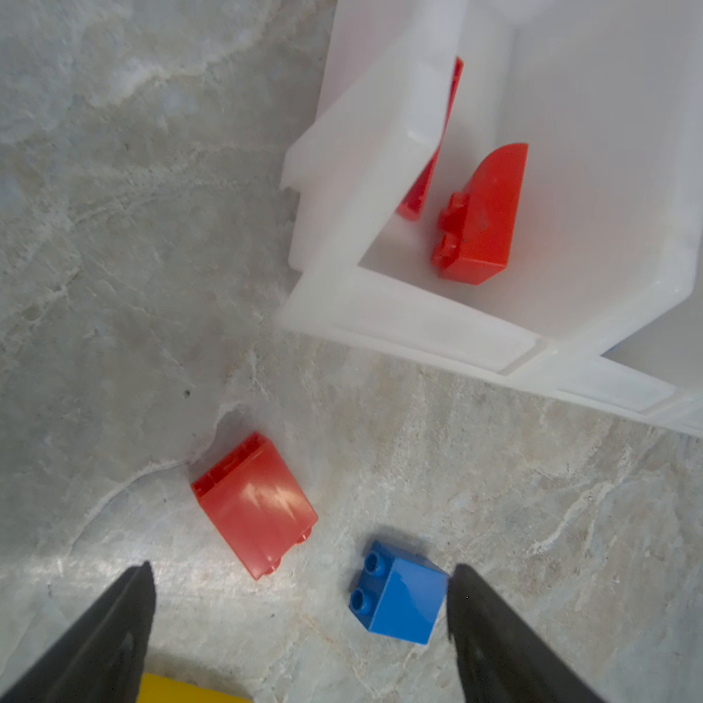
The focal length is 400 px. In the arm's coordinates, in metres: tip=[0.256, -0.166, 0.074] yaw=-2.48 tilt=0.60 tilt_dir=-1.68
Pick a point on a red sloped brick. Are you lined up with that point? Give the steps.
Red sloped brick: pixel (255, 502)
Where the gripper would land, going straight down: (234, 508)
Error right in the image ≈ 0.007 m
Error up in the image ≈ 0.001 m
Image right, in the arm's axes = (cos(yaw), sin(yaw)) = (cos(-2.48), sin(-2.48)) = (-0.789, -0.614)
Image up, in the arm's axes = (-sin(yaw), cos(yaw)) = (0.614, -0.789)
Move = error right · image right + error up · image up = 0.007 · (-0.789, -0.614) + 0.001 · (0.614, -0.789) = (-0.005, -0.005) m
New position = tip + move = (0.256, -0.166) + (-0.005, -0.005) = (0.251, -0.171) m
Distance to move = √((-0.005)² + (-0.005)²) = 0.007 m
Lined up (within 0.02 m)? 0.007 < 0.02, so yes
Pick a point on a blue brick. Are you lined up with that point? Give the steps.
Blue brick: pixel (401, 594)
Where the gripper would land, going straight down: (234, 508)
Error right in the image ≈ 0.075 m
Error up in the image ≈ -0.051 m
Image right, in the arm's axes = (cos(yaw), sin(yaw)) = (cos(-2.48), sin(-2.48)) = (-0.789, -0.614)
Image up, in the arm's axes = (-sin(yaw), cos(yaw)) = (0.614, -0.789)
Move = error right · image right + error up · image up = 0.075 · (-0.789, -0.614) + (-0.051) · (0.614, -0.789) = (-0.090, -0.006) m
New position = tip + move = (0.256, -0.166) + (-0.090, -0.006) = (0.166, -0.172) m
Distance to move = √((-0.090)² + (-0.006)²) = 0.090 m
Lined up (within 0.02 m)? 0.090 ≥ 0.02, so no
